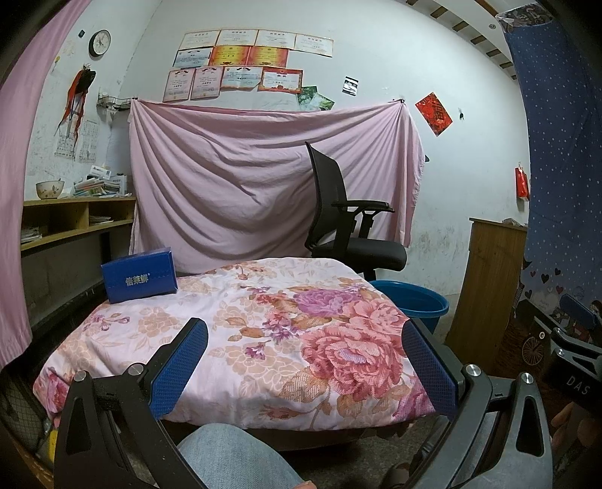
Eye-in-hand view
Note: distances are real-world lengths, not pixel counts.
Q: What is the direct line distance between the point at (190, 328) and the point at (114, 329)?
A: 0.28 m.
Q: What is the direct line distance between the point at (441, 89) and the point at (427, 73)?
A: 0.20 m.
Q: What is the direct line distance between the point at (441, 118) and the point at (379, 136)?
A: 0.79 m.
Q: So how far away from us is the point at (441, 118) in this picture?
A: 1.51 m.
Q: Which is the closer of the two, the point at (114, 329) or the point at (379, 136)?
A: The point at (114, 329).
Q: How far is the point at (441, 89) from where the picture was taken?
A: 1.45 m.
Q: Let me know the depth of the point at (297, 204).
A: 1.37 m.
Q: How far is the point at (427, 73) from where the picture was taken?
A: 1.39 m.
